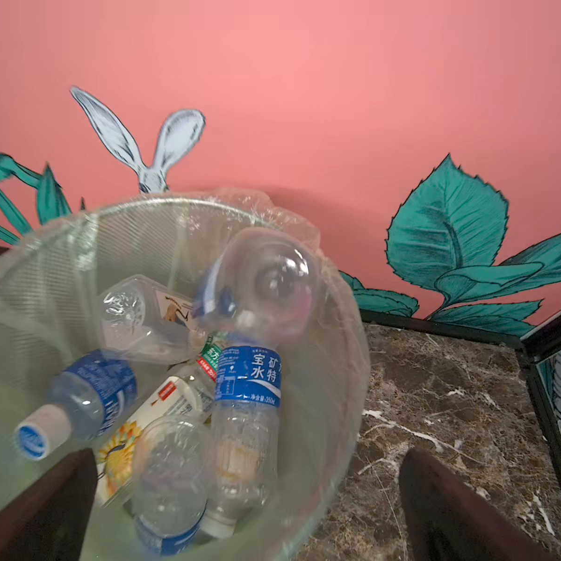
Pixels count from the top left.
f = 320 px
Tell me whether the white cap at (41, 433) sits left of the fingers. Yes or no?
Yes
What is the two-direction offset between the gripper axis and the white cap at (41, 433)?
Left by 13.5 cm; down by 8.8 cm
